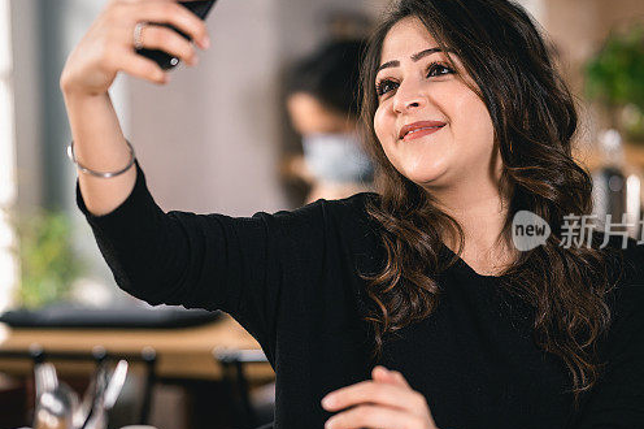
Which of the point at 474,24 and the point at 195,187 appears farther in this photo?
the point at 195,187

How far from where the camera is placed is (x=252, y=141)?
402 cm

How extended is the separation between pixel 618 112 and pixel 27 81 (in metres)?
1.76

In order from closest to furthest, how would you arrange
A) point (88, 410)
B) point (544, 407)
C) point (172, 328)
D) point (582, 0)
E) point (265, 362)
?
point (88, 410)
point (544, 407)
point (265, 362)
point (172, 328)
point (582, 0)

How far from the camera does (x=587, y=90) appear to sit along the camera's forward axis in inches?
139

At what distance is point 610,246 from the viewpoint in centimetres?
174

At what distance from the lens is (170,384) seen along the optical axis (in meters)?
2.88

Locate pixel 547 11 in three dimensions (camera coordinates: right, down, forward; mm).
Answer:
(870, -785, 5006)

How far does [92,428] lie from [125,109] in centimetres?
273

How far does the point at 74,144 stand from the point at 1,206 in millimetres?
2517

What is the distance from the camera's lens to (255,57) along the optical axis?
4000 millimetres

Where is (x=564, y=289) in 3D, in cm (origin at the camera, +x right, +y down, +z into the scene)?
(31, 9, 163)

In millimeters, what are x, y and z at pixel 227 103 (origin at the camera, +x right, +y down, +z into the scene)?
(-292, -344, 3978)

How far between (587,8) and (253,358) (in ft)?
11.4

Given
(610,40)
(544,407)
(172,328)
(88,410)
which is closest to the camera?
(88,410)

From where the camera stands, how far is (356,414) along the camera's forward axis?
1.18 meters

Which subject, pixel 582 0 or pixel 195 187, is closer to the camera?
pixel 195 187

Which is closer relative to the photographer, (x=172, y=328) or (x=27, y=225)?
(x=172, y=328)

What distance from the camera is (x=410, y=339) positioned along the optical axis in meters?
1.61

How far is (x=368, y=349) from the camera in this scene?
1.64 metres

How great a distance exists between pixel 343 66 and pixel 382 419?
2779mm

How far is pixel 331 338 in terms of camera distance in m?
1.65

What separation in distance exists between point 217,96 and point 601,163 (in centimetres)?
125
